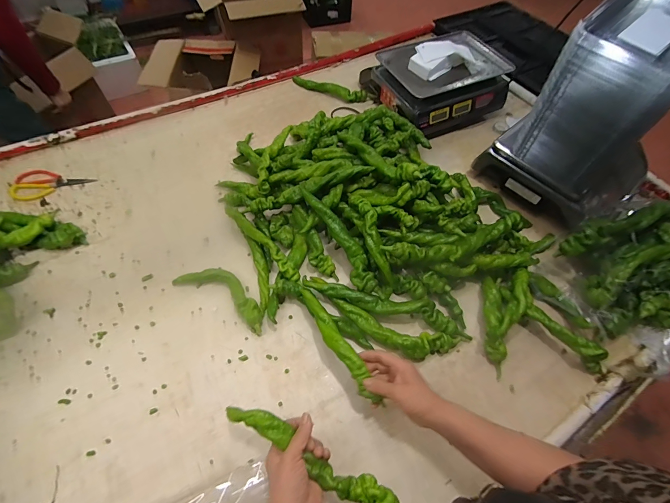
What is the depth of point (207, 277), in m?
0.628
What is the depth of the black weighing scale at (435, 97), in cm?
95.2
